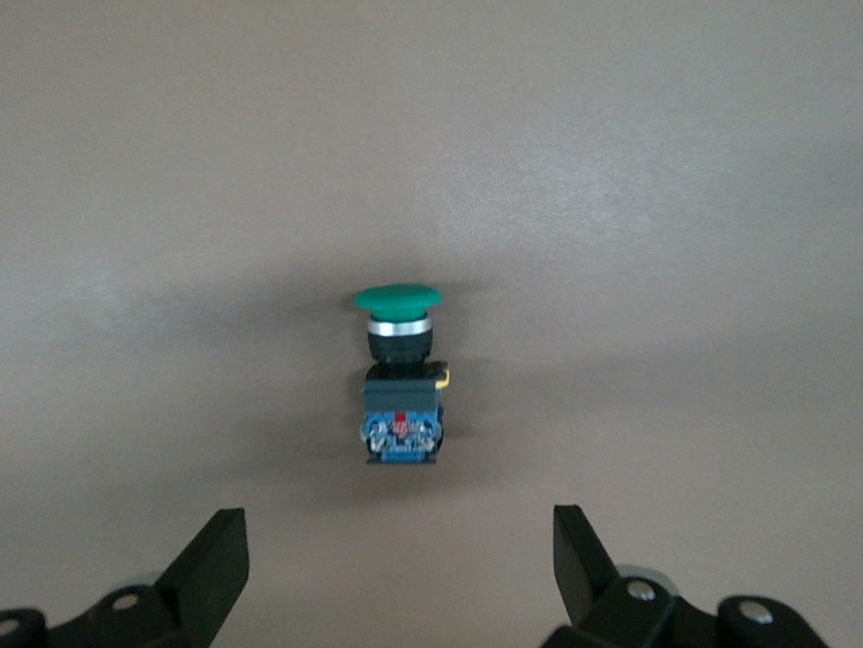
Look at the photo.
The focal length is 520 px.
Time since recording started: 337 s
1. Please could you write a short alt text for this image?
A green-capped push-button switch lies on a plain surface, with two black gripper fingers at the bottom of the view.
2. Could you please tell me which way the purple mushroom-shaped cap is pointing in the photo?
The mushroom-shaped cap is actually green, and it points towards the top of the photo.
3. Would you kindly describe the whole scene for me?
A push-button switch with a green mushroom-shaped cap and a blue and dark body lies on a plain greyish-beige surface. Two black gripper fingers reach in from the bottom left and bottom right corners. Soft shadows and faint patches of light fall across the surface.
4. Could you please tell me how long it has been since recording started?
It has been 337 seconds since recording started.
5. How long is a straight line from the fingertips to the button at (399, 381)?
0.069 m
